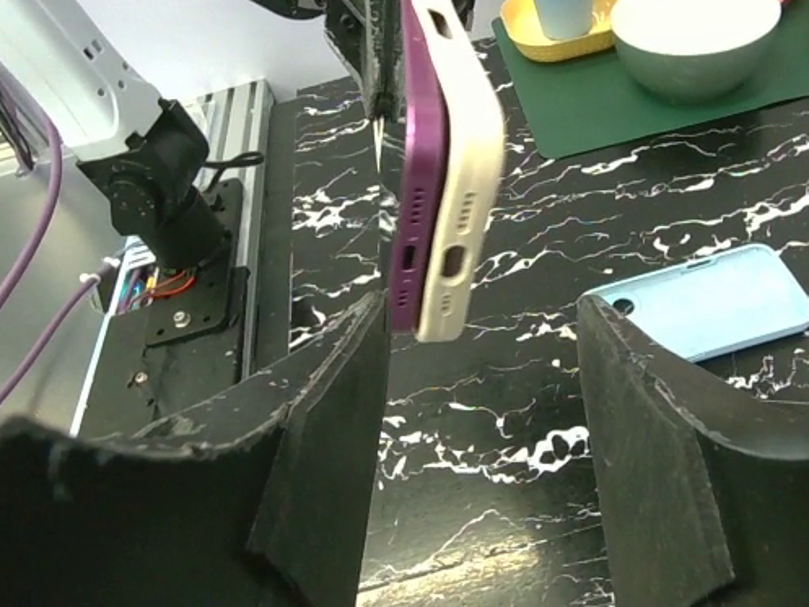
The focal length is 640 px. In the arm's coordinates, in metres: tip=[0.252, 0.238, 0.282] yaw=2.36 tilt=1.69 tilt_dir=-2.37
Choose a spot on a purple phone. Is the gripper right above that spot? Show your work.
Purple phone: pixel (427, 109)
Spot straight below the gripper: below the picture
Gap right in the picture ≈ -0.006 m
Gap up in the picture ≈ 0.021 m
Picture right, in the arm's axes = (cos(yaw), sin(yaw)) = (cos(2.36), sin(2.36)) = (-0.710, 0.704)
Picture up, in the arm's axes = (-sin(yaw), cos(yaw)) = (-0.704, -0.710)
Move = gap right × picture right + gap up × picture up = -0.006 × (-0.710, 0.704) + 0.021 × (-0.704, -0.710) = (-0.011, -0.019) m
Goal = tip + move = (0.252, 0.238) + (-0.011, -0.019) = (0.241, 0.219) m
Distance to move = √((-0.011)² + (-0.019)²) = 0.022 m
Lined up (within 0.02 m)? 0.022 ≥ 0.02, so no
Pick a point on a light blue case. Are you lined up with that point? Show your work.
Light blue case: pixel (728, 301)
Spot straight below the gripper: below the picture
Gap right in the picture ≈ 0.133 m
Gap up in the picture ≈ 0.197 m
Picture right, in the arm's axes = (cos(yaw), sin(yaw)) = (cos(2.36), sin(2.36)) = (-0.710, 0.704)
Picture up, in the arm's axes = (-sin(yaw), cos(yaw)) = (-0.704, -0.710)
Move = gap right × picture right + gap up × picture up = 0.133 × (-0.710, 0.704) + 0.197 × (-0.704, -0.710) = (-0.233, -0.046) m
Goal = tip + move = (0.252, 0.238) + (-0.233, -0.046) = (0.019, 0.192) m
Distance to move = √((-0.233)² + (-0.046)²) = 0.237 m
Lined up (within 0.02 m)? 0.237 ≥ 0.02, so no
